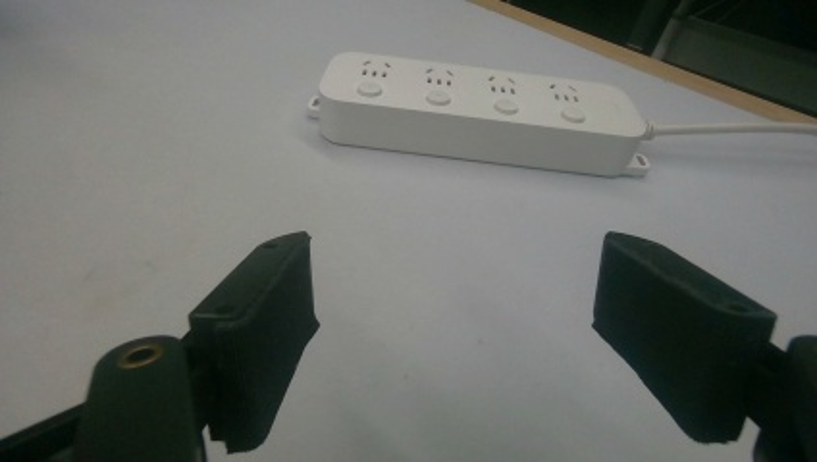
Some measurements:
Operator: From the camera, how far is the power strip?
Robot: about 243 millimetres
